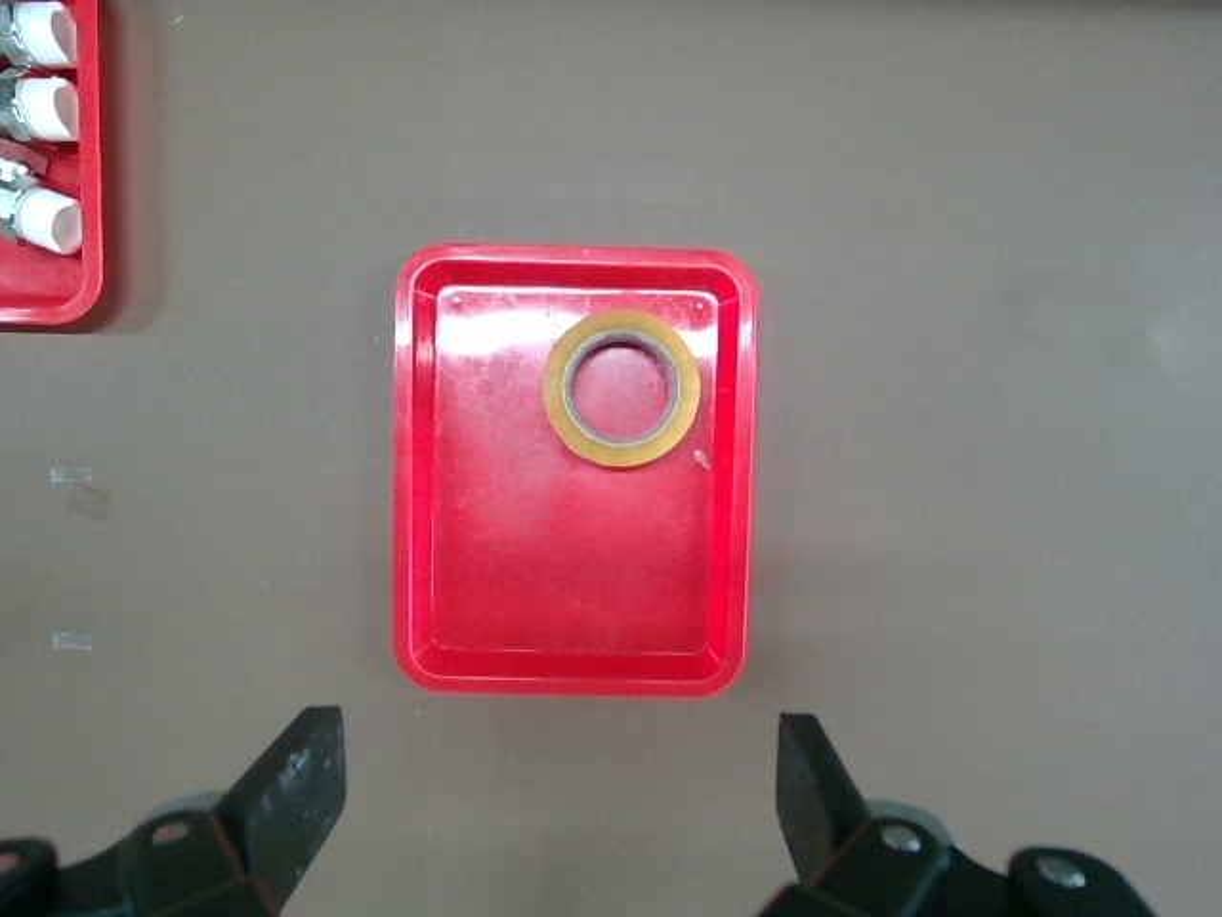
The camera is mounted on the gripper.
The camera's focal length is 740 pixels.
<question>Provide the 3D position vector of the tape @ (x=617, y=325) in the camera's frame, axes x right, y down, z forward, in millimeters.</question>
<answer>(1, -96, 521)</answer>
